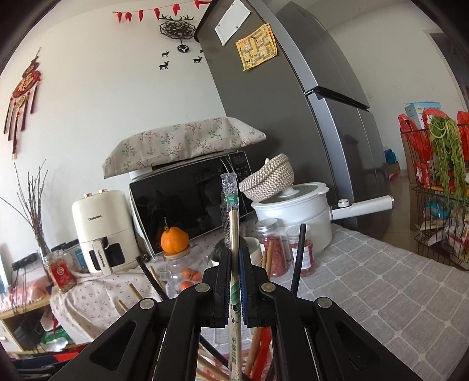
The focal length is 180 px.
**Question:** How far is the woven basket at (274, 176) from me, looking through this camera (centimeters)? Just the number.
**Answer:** 46.5

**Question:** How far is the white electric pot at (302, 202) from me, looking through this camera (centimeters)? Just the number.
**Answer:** 42.0

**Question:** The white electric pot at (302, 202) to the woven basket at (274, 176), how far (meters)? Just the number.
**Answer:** 0.102

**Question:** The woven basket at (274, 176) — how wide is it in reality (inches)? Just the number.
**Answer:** 3.1

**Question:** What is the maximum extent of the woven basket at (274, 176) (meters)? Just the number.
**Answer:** 0.156

